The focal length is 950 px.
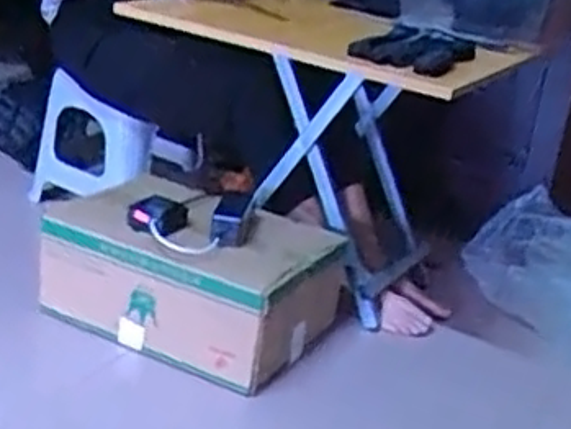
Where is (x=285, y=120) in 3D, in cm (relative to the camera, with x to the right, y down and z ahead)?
(0.0, -15.8, 160.9)

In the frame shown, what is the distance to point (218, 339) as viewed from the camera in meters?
1.430

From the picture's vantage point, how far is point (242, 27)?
149.5 cm

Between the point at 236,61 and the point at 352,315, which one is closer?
the point at 236,61

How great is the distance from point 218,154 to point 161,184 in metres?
0.473

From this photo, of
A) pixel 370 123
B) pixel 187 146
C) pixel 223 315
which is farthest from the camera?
pixel 187 146

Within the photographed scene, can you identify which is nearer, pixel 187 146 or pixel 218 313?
pixel 218 313

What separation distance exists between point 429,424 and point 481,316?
1.320 ft

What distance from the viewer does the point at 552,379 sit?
1.567m

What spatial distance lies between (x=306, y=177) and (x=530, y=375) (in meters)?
0.513

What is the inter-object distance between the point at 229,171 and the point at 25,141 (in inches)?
19.64

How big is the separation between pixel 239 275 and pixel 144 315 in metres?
0.166

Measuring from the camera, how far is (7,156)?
2.267 m

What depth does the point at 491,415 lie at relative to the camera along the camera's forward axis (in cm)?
146.2

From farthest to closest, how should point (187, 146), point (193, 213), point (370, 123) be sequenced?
point (187, 146)
point (370, 123)
point (193, 213)

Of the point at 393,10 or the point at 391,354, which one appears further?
the point at 393,10

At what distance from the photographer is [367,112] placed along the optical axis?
1.756m

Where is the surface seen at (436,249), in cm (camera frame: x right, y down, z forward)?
(30.4, 7.1, 193.0)

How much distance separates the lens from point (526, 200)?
2032mm

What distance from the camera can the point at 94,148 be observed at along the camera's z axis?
6.593ft

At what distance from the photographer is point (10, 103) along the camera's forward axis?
225.6 centimetres

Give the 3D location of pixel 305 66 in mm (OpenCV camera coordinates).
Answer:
(29, -222, 1440)

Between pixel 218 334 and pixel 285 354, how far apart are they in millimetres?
153
